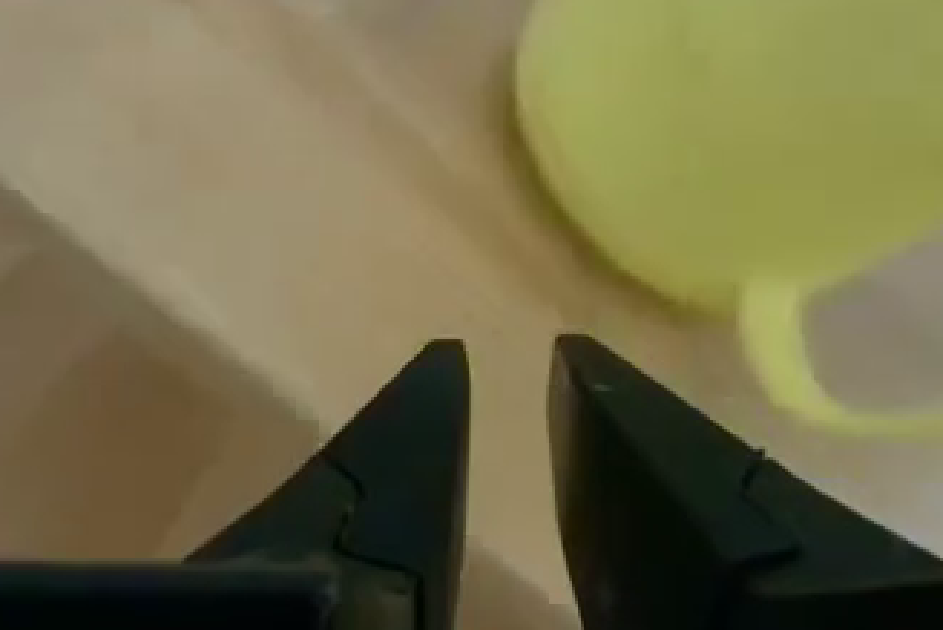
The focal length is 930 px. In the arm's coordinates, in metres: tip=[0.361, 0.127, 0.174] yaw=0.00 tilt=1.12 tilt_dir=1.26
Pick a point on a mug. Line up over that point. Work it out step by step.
Mug: at (872, 58)
Going straight down, the gripper lands at: (372, 470)
Gap right in the image ~ 0.041 m
Gap up in the image ~ 0.046 m
Image right, in the arm's axes = (cos(yaw), sin(yaw)) = (cos(0.00), sin(0.00)) = (1.000, 0.000)
Image up, in the arm's axes = (-sin(yaw), cos(yaw)) = (0.000, 1.000)
Move = gap right * image right + gap up * image up = 0.041 * (1.000, 0.000) + 0.046 * (0.000, 1.000) = (0.041, 0.046) m
Goal = tip + move = (0.361, 0.127) + (0.041, 0.046) = (0.402, 0.173) m
Distance to move = sqrt(0.041**2 + 0.046**2) = 0.062 m
Lined up before moving (within 0.02 m)? 0.062 >= 0.02, so no
